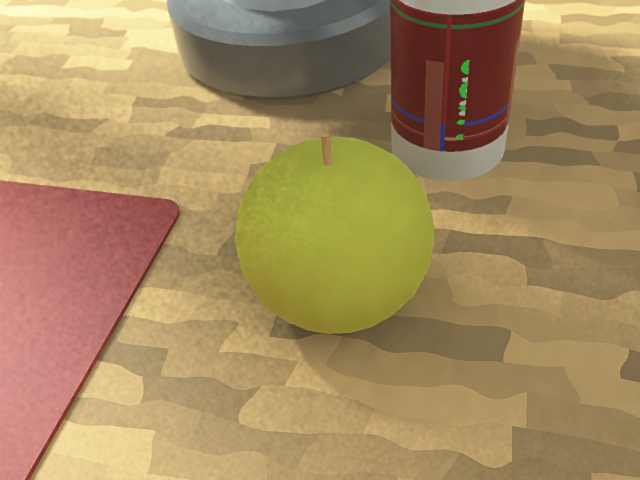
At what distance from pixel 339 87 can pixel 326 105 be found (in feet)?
0.043

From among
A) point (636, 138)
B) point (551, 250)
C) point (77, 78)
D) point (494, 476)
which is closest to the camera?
point (494, 476)

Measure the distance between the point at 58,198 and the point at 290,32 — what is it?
12.6 centimetres

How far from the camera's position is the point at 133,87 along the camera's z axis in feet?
1.159

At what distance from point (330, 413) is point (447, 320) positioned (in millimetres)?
52

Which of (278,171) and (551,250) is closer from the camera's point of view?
(278,171)

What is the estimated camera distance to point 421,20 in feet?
0.775

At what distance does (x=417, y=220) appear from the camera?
20.1cm

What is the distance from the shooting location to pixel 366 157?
0.203 m

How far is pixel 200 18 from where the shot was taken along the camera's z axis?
0.326 meters

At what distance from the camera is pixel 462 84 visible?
24.8 centimetres

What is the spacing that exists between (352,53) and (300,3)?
0.113 feet

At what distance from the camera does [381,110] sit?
1.051 ft

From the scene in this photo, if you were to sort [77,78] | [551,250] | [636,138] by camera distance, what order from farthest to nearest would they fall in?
[77,78] → [636,138] → [551,250]

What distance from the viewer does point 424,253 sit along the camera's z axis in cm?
20.5

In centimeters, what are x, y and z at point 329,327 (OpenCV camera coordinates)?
(0.3, 2.6, 20.7)

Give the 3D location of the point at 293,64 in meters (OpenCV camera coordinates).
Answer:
(-0.012, -0.081, 0.316)

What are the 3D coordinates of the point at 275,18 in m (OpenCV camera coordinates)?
(-0.021, -0.104, 0.320)

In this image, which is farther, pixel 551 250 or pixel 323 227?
pixel 551 250

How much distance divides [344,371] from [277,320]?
0.032 m

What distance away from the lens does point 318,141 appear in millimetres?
212

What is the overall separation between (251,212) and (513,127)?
15.2 centimetres
